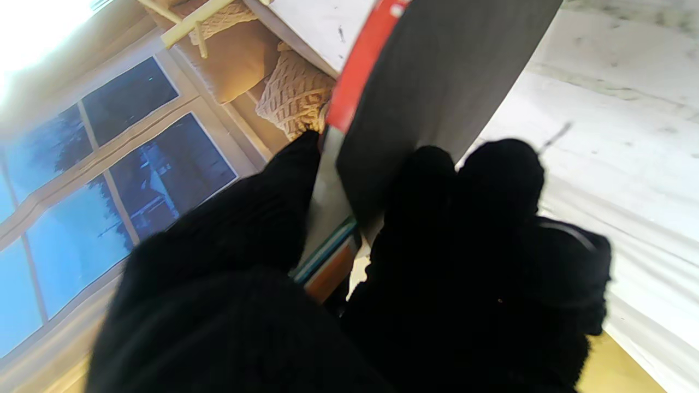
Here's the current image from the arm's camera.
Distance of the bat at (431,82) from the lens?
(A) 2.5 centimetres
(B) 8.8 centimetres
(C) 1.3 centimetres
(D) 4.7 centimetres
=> B
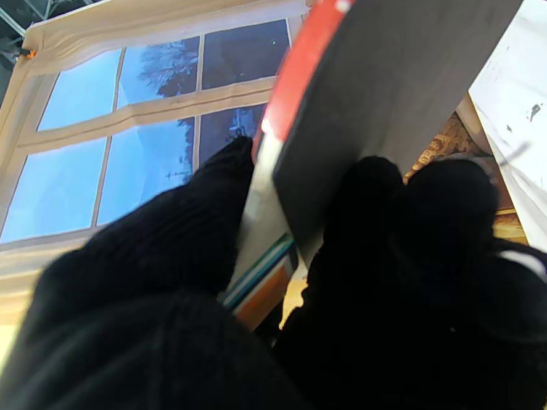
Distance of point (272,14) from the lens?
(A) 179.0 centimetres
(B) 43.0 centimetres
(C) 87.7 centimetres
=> C
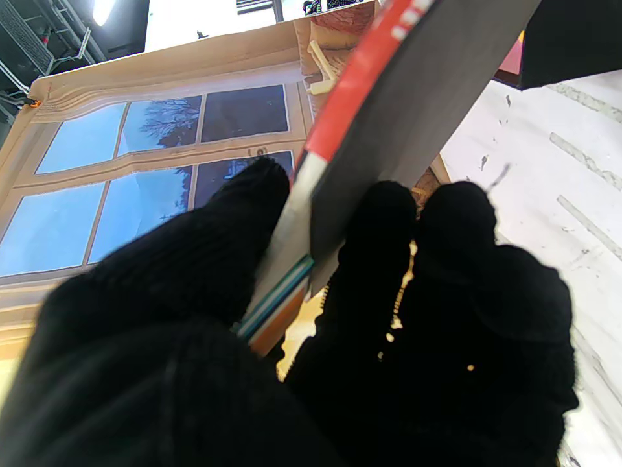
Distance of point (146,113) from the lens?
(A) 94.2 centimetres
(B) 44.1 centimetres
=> A
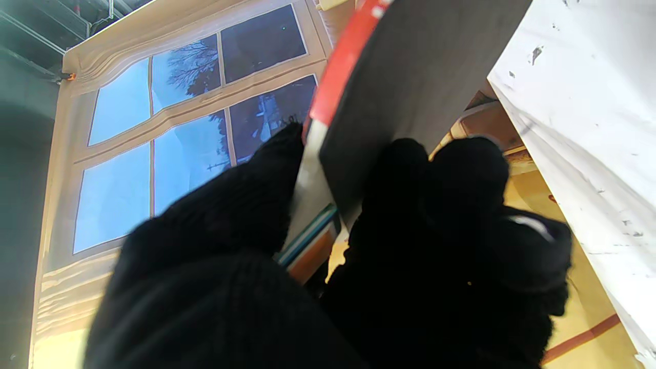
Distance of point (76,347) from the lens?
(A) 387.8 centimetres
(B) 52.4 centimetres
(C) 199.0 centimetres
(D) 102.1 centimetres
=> B
